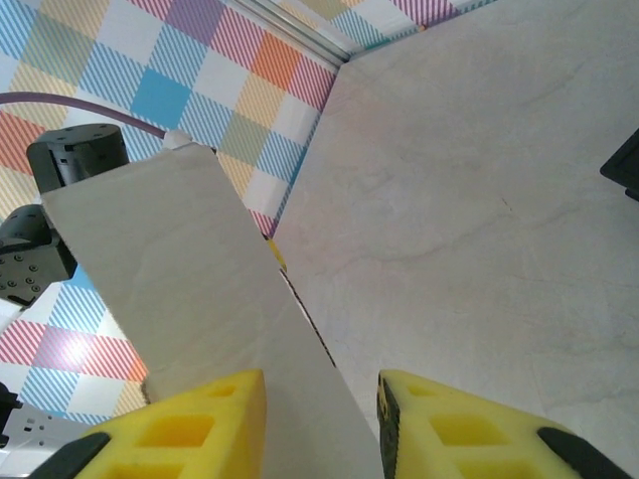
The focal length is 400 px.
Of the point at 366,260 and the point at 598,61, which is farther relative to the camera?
the point at 366,260

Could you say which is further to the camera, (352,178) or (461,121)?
(352,178)

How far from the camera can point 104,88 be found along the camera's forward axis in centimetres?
69.8

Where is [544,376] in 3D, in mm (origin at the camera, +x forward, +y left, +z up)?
(298, -170, -104)

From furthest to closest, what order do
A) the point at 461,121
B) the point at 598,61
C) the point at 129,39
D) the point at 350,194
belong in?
the point at 129,39
the point at 350,194
the point at 461,121
the point at 598,61

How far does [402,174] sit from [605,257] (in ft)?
0.911

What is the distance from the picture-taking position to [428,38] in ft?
1.924

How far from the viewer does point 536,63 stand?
40.2 centimetres

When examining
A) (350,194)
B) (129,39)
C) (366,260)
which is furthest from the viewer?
(129,39)

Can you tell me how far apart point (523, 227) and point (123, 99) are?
2.286ft

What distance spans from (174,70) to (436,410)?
813mm

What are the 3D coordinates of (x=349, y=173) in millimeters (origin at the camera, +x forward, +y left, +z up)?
(651, -49, 108)

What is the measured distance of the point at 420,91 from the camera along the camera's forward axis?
1.830 ft

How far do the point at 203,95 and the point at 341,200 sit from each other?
37.0 cm

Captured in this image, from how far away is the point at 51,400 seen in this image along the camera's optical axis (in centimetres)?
74.6

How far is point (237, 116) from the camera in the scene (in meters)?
0.811

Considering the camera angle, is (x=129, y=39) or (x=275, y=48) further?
(x=275, y=48)

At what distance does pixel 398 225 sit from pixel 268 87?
49.0 centimetres

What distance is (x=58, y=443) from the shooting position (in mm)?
459

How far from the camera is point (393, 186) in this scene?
21.12 inches

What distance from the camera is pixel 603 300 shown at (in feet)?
0.926

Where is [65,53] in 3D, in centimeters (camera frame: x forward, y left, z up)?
(66.3, 43.3, 31.7)

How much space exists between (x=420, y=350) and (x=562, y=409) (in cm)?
14.2
